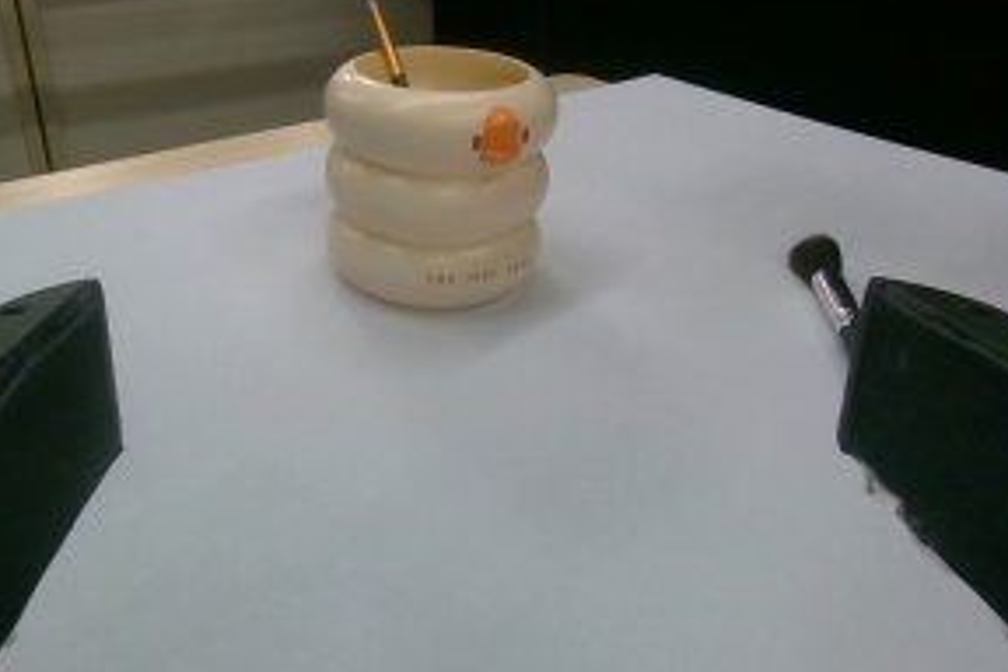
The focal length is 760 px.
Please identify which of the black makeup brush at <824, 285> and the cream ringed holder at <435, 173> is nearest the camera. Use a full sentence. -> Weighing the black makeup brush at <824, 285> against the cream ringed holder at <435, 173> for camera distance, the nearer is the cream ringed holder.
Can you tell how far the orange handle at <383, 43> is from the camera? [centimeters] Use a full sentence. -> The orange handle at <383, 43> lies at roughly 35.3 cm from the camera.
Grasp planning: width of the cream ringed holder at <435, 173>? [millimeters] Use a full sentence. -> Side to side, the width of the cream ringed holder at <435, 173> is about 96 mm.
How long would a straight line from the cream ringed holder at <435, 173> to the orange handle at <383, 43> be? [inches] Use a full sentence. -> The distance of the cream ringed holder at <435, 173> from the orange handle at <383, 43> is about 3.3 in.
